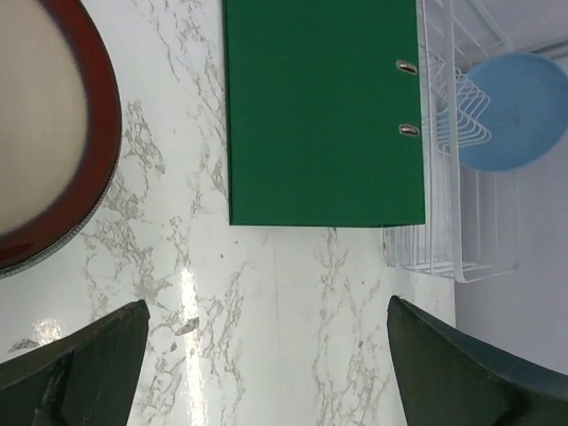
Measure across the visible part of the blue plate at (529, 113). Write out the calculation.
Actual size ≈ 18.6 cm
Edges: (512, 168), (524, 53)
Size in pixels = √((524 − 512)² + (168 − 53)²) = 116 px
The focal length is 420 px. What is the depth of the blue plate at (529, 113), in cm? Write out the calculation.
Distance = focal length × actual size ÷ size in pixels = 420 × 18.6 ÷ 116 = 67.3 cm
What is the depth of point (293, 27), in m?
0.427
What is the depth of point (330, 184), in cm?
45.4
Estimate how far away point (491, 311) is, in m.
0.835
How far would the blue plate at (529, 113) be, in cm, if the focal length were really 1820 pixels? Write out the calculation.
Distance = focal length × actual size ÷ size in pixels = 1820 × 18.6 ÷ 116 = 291.8 cm
